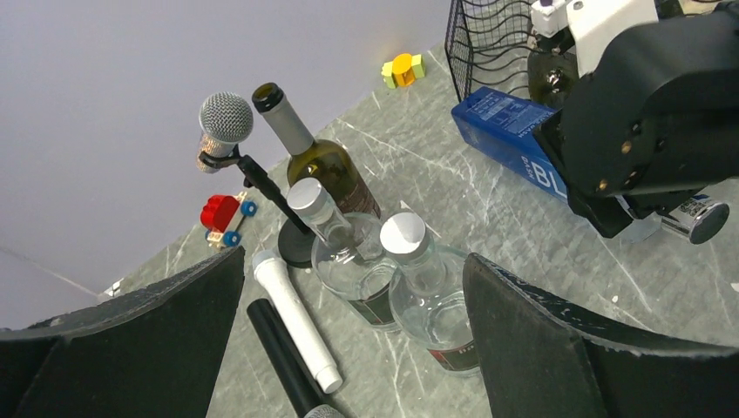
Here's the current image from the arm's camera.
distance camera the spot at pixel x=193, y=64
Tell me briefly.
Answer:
About 59.1cm from the camera.
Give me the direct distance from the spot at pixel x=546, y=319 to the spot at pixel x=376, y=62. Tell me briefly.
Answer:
About 74.8cm, straight-line.
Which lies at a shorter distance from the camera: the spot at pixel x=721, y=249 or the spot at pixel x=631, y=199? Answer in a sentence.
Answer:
I'd say the spot at pixel x=631, y=199.
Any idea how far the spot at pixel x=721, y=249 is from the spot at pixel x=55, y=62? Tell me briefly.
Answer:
Around 84.6cm.
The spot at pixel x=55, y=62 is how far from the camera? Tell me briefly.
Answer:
Depth: 50.8cm.
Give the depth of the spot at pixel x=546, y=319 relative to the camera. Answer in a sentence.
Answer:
The depth is 8.2cm.
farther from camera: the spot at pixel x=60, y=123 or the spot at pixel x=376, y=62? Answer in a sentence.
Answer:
I'd go with the spot at pixel x=376, y=62.
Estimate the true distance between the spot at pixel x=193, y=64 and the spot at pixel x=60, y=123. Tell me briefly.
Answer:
Straight line: 20.9cm.
